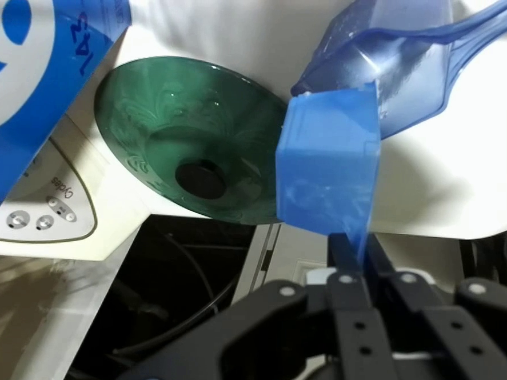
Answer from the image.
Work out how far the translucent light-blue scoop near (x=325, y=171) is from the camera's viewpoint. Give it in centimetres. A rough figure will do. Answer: Relative to the camera, the translucent light-blue scoop near (x=325, y=171) sits at a depth of 16 centimetres.
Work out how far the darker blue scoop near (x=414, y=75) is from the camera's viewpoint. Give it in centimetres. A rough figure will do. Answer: Relative to the camera, the darker blue scoop near (x=414, y=75) sits at a depth of 22 centimetres.
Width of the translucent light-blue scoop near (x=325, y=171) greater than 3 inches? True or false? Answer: false
